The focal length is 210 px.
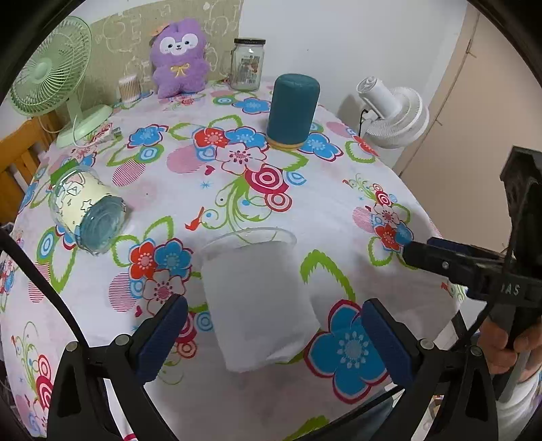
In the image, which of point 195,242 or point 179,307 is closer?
point 179,307

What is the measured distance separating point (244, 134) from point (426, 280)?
1.085ft

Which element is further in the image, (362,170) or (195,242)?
(362,170)

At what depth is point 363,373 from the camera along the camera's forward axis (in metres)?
0.142

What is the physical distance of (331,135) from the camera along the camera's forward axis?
33.4 centimetres

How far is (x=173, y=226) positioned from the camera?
0.194m

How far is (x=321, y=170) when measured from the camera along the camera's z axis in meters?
0.270

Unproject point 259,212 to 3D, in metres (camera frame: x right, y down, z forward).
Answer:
(-0.014, -0.026, 0.217)

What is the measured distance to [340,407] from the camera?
0.407 feet

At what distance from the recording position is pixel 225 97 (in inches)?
14.96

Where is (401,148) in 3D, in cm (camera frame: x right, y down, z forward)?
(78.2, -53.7, 100.7)

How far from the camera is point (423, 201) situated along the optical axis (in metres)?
0.979

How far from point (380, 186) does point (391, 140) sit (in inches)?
18.25

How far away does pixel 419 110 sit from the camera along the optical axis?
0.463m

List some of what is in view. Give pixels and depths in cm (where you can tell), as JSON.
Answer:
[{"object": "green fan", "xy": [51, 78]}, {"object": "table", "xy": [339, 210], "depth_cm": 23.5}, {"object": "cream label", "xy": [86, 212]}, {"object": "frosted white plastic cup", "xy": [257, 299]}, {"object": "teal cup", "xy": [292, 110], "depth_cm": 23.3}]

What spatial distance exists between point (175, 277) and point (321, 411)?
0.170 metres

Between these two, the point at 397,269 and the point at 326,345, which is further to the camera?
the point at 397,269

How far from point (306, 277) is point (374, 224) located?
0.118m
